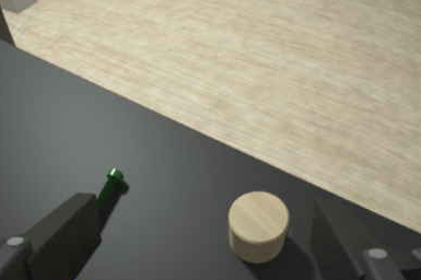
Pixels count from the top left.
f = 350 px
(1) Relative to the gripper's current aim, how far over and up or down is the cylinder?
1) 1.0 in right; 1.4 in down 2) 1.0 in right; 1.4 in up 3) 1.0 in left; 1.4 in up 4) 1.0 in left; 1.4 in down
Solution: 1
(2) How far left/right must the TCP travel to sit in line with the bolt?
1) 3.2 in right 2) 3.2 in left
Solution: 2
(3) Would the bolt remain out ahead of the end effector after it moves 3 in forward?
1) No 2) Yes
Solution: 2
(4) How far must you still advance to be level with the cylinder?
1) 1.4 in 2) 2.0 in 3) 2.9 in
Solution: 3
